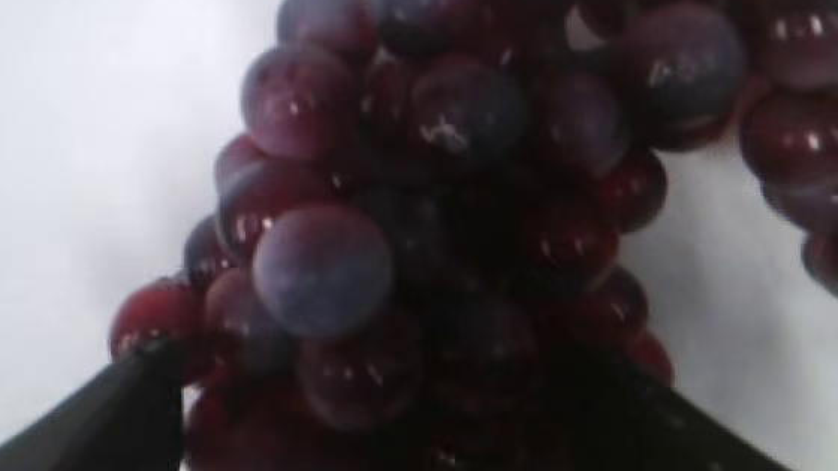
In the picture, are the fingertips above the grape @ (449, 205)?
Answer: No.
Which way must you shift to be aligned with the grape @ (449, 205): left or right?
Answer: Right.
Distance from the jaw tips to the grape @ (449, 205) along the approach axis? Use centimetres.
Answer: About 0.9 centimeters.
